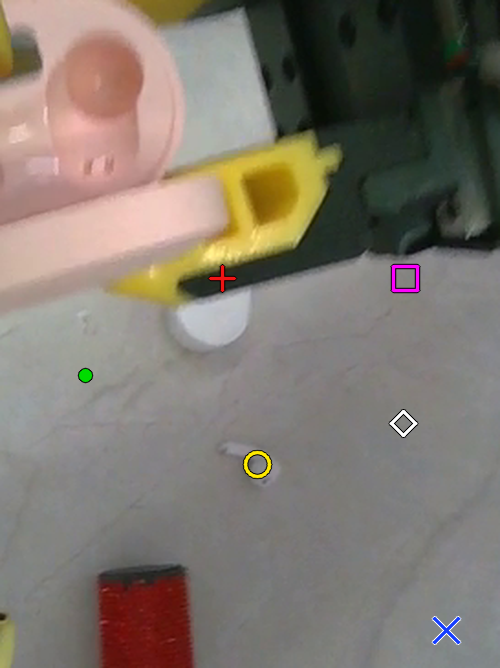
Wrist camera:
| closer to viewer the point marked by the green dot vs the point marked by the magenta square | the point marked by the green dot |
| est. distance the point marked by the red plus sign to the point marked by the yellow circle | 24 centimeters |
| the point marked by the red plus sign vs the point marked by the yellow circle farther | the point marked by the yellow circle |
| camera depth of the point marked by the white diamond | 42 centimeters |
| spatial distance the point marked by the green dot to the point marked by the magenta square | 21 centimeters |
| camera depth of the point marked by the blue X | 40 centimeters |
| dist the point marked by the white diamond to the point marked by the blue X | 12 centimeters |
